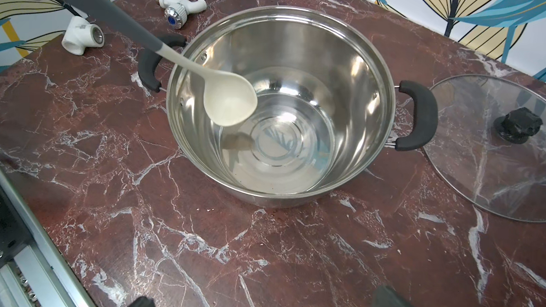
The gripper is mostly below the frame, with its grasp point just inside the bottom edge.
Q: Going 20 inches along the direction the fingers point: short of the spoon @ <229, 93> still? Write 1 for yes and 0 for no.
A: 0
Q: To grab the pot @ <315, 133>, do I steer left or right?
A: Right.
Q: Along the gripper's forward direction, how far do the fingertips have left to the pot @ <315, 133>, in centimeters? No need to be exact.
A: Approx. 29 centimeters.
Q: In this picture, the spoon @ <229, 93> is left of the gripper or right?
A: Left.
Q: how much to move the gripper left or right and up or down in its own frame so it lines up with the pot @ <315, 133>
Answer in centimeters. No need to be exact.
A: Right 8 centimeters, then down 3 centimeters.
